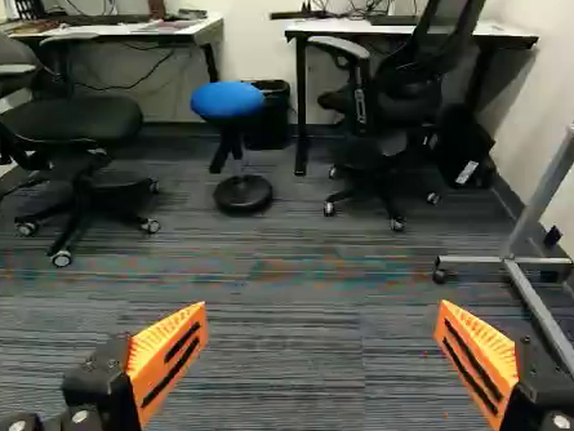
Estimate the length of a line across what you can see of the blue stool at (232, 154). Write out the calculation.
Actual size ≈ 61.7 cm
Edge pixels: (226, 81), (237, 211)
Apparent size = √((237 - 226)² + (211 - 81)²) = 130 px
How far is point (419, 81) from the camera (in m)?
1.245
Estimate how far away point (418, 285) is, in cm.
131.2
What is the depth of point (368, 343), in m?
1.108
